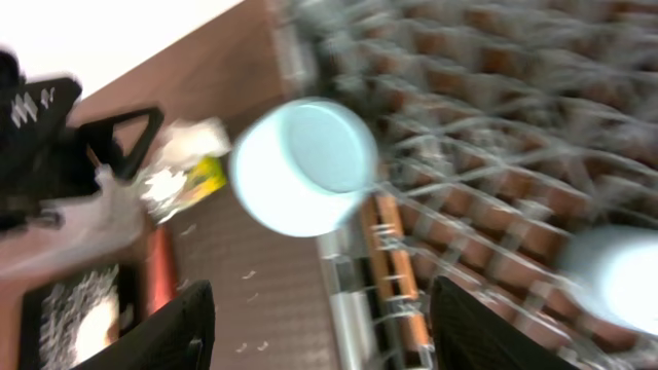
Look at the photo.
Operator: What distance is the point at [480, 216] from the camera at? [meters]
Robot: 0.324 meters.
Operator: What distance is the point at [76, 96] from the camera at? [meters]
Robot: 0.207 meters.
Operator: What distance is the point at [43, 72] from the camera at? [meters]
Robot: 0.635 meters.
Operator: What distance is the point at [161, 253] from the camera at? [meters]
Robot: 0.493 meters.
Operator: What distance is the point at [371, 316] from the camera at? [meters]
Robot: 0.325 meters.
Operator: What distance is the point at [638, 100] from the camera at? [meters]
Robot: 0.276 meters.
